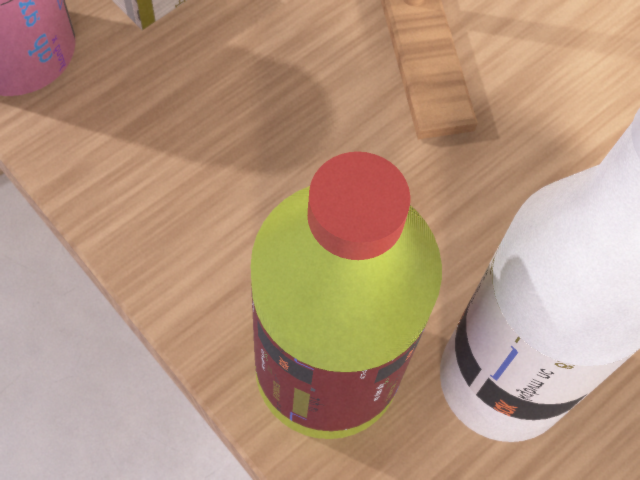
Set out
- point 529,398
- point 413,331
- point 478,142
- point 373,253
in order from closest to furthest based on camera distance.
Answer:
point 373,253 → point 413,331 → point 529,398 → point 478,142

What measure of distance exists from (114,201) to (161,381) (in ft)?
3.094

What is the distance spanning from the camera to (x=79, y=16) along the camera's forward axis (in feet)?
1.689

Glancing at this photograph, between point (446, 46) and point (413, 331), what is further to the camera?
point (446, 46)

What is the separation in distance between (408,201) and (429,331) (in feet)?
0.578

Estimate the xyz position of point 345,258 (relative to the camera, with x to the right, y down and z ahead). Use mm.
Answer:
(8, 6, 291)

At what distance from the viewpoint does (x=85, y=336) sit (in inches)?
55.17

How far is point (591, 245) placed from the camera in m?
0.282

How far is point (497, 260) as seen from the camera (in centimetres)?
33.3

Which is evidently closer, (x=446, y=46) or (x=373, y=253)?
(x=373, y=253)

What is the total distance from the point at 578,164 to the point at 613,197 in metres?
0.234

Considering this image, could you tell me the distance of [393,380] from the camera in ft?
1.222

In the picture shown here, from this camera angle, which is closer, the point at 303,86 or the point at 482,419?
the point at 482,419

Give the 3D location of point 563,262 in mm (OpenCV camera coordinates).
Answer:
(73, 7, 293)

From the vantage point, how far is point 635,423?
0.438 meters

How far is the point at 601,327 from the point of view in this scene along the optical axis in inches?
11.81

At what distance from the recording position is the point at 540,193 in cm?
31.8

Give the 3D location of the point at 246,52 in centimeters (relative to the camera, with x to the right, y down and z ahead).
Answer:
(-3.9, -9.9, 51.0)

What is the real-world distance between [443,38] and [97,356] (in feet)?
3.286

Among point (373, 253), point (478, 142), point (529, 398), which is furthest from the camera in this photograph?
point (478, 142)

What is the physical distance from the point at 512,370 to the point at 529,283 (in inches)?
2.27

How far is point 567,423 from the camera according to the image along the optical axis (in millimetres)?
436

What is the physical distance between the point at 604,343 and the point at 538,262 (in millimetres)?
34
